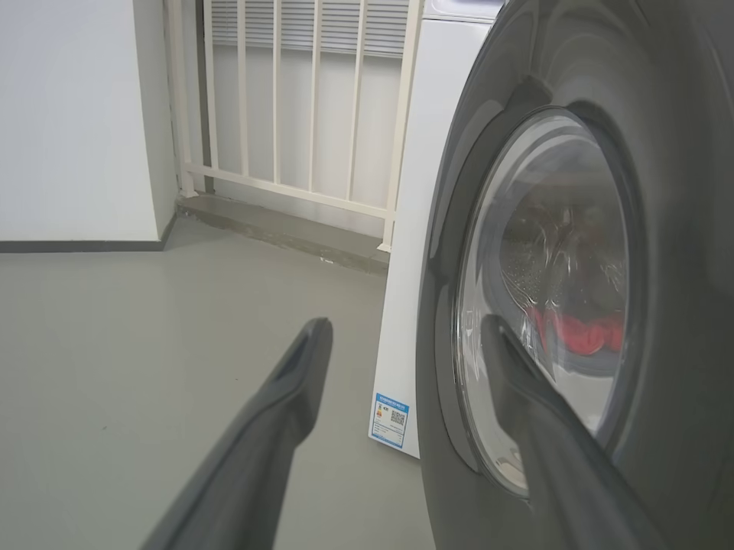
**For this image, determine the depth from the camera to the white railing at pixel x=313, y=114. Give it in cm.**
131.4 centimeters

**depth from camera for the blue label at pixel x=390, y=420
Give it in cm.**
69.9 centimeters

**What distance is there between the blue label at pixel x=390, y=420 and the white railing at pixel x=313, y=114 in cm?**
105.9 centimeters

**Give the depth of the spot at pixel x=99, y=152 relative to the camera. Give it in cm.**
136.7 centimeters

